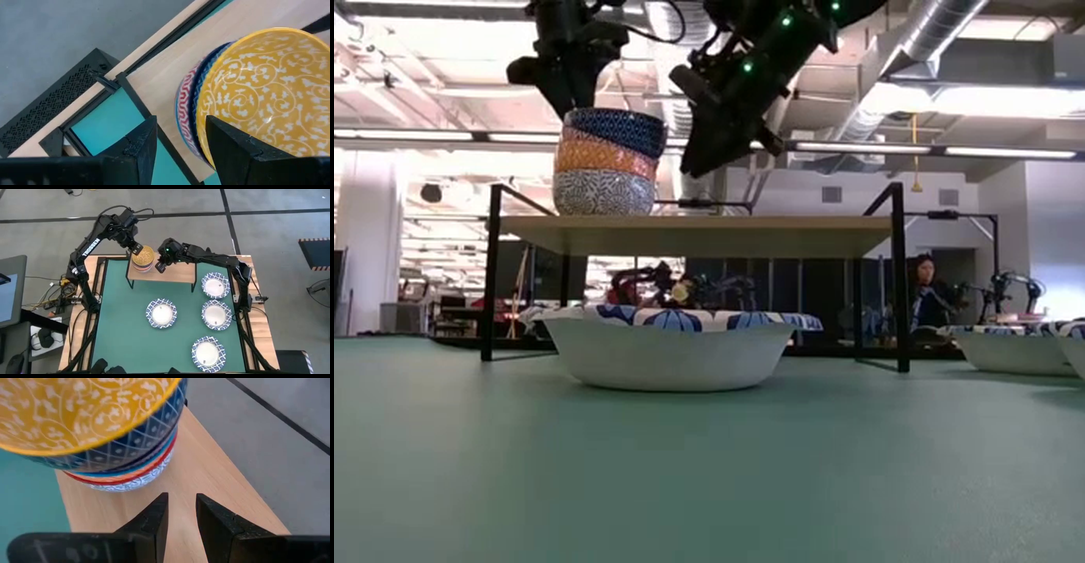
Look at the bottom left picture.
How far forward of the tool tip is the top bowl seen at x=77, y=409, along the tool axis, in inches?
2.3 in in the pointing direction.
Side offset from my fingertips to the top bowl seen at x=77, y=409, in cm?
My estimate is 8.9 cm left.
